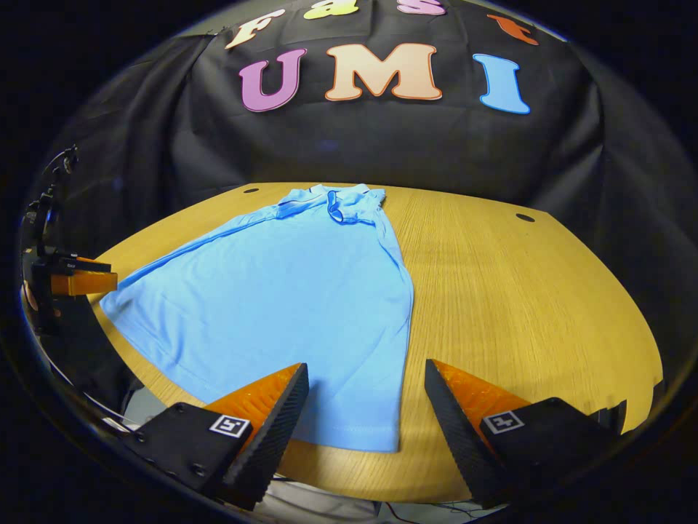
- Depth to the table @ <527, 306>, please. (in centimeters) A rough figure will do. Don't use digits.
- Twenty centimetres.
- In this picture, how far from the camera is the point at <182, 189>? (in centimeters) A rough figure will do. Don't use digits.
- Eighty-nine centimetres.
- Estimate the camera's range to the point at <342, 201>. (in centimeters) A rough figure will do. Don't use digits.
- Fifty centimetres.
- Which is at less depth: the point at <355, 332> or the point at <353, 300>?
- The point at <355, 332>.
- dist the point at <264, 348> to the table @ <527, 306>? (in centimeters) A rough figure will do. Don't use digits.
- Twenty-eight centimetres.
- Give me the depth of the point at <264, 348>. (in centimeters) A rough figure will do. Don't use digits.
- Eighteen centimetres.
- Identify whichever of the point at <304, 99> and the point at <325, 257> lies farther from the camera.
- The point at <304, 99>.
